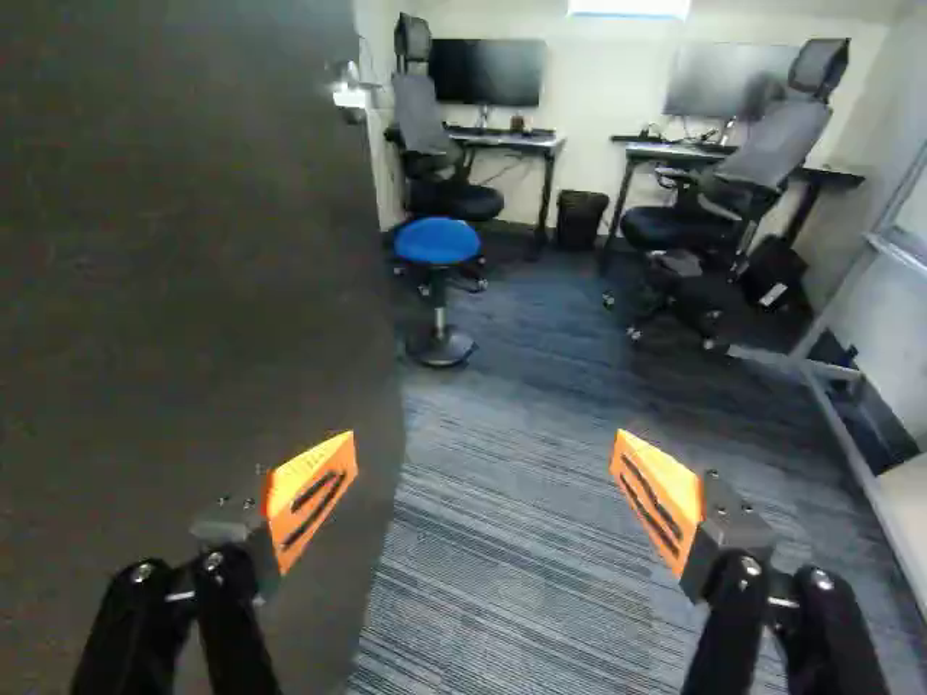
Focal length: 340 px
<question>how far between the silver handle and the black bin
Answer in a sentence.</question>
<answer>The silver handle and the black bin sit about 232 centimetres from each other.</answer>
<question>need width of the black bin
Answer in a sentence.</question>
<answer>Side to side, the width of the black bin is about 31 centimetres.</answer>
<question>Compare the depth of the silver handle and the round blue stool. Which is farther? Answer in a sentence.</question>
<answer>Given the silver handle and the round blue stool, the farther one from the lens is the round blue stool.</answer>
